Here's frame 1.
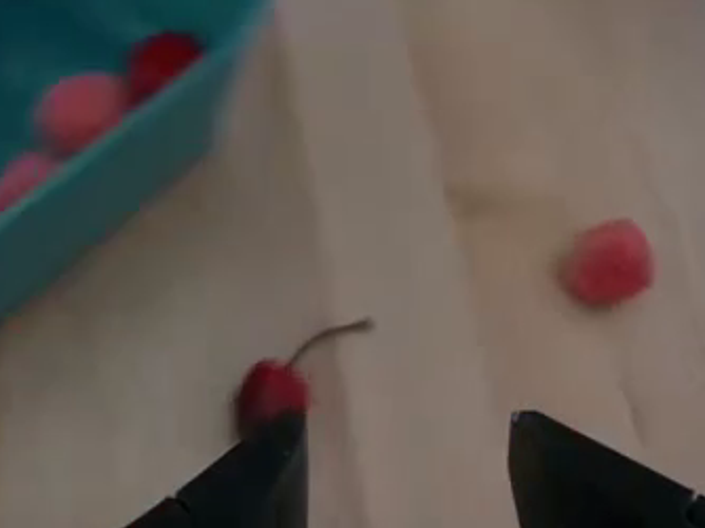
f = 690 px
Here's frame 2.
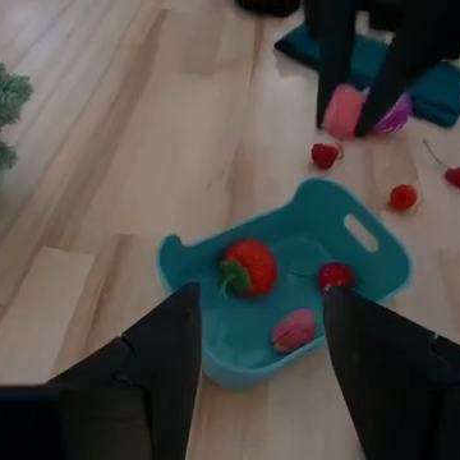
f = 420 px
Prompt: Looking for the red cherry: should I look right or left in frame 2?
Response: Right

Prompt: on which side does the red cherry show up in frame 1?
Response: Left

